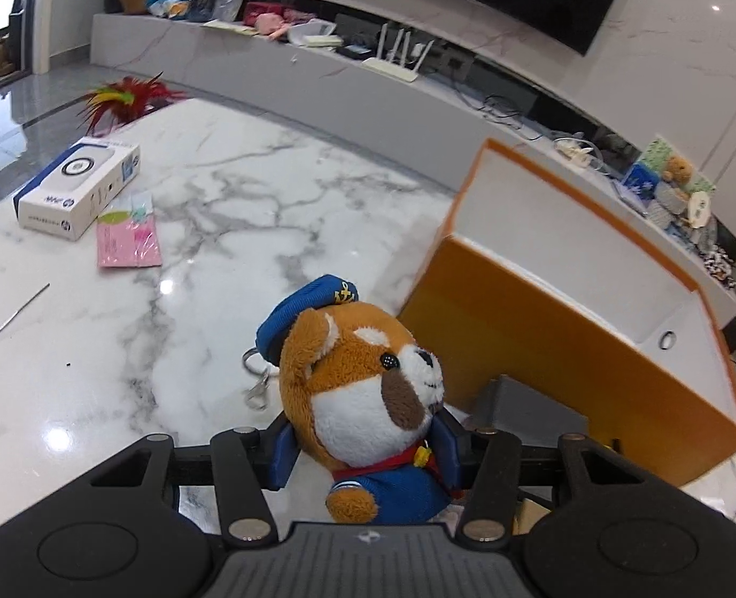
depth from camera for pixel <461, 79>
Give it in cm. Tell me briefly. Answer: The depth of pixel <461, 79> is 139.0 cm.
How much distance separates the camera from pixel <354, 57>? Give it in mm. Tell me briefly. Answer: From where the picture was taken, pixel <354, 57> is about 1340 mm away.
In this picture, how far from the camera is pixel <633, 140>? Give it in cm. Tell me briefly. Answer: Pixel <633, 140> has a depth from the camera of 118.8 cm.
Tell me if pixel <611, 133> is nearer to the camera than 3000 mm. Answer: Yep.
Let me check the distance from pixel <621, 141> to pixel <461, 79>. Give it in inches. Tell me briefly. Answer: The Euclidean distance from pixel <621, 141> to pixel <461, 79> measures 27.2 in.
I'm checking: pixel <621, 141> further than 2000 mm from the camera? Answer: Nope.
